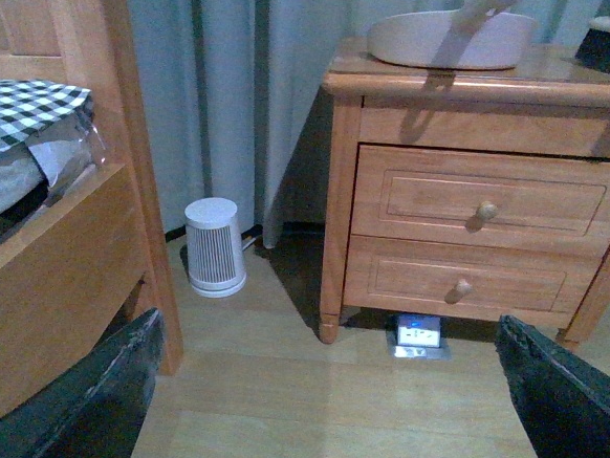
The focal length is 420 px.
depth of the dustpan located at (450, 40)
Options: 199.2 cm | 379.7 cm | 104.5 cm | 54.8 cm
54.8 cm
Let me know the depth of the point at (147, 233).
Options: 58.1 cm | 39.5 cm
58.1 cm
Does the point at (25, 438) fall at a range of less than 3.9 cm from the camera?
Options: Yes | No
No
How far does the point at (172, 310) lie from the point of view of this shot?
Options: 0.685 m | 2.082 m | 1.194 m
0.685 m
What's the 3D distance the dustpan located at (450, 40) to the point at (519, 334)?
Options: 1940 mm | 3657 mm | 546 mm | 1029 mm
546 mm
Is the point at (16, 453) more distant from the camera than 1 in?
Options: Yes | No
Yes
